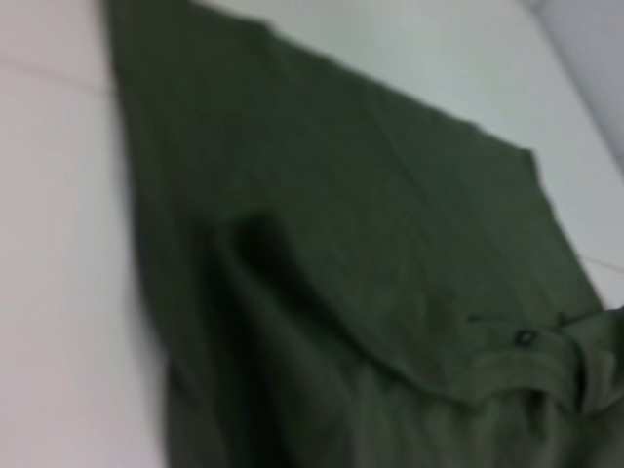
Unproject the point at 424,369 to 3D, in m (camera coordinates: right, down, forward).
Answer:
(0.077, 0.085, 0.385)

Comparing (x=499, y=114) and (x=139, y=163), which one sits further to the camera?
(x=499, y=114)

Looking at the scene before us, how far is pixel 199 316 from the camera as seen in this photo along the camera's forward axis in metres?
0.293

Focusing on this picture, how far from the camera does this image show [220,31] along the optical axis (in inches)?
16.94

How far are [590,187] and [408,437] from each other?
570 millimetres

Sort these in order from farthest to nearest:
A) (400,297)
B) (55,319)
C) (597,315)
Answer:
(597,315) > (400,297) > (55,319)

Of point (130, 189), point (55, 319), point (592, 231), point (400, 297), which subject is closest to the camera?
point (55, 319)

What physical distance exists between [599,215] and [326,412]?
575 mm

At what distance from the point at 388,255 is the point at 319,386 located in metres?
0.132

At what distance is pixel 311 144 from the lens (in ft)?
1.412

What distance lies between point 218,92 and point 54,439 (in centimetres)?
24.3

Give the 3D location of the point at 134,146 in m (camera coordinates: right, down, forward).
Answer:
(-0.094, -0.050, 0.327)

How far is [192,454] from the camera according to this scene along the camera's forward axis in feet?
0.851

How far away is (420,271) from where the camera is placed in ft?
1.438

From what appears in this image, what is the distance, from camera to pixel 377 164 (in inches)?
18.71

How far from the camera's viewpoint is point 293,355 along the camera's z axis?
12.65 inches

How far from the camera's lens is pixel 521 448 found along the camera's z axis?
0.404 m

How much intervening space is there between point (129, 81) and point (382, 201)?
0.664 feet

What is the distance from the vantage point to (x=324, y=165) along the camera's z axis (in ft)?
1.405

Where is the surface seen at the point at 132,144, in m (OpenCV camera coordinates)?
(-0.095, -0.051, 0.326)

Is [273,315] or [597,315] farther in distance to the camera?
[597,315]

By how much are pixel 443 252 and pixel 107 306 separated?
283mm

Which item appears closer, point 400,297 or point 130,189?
point 130,189
